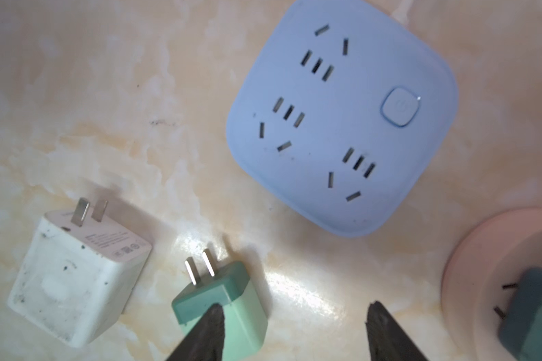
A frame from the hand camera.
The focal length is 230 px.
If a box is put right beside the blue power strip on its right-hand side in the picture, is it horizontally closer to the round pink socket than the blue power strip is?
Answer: yes
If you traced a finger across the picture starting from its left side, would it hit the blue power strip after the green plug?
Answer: yes
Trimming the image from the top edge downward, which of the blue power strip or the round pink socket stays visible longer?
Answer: the round pink socket
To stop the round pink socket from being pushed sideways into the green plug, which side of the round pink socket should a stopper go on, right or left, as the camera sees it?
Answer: left
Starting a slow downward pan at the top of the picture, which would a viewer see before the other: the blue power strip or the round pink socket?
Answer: the blue power strip
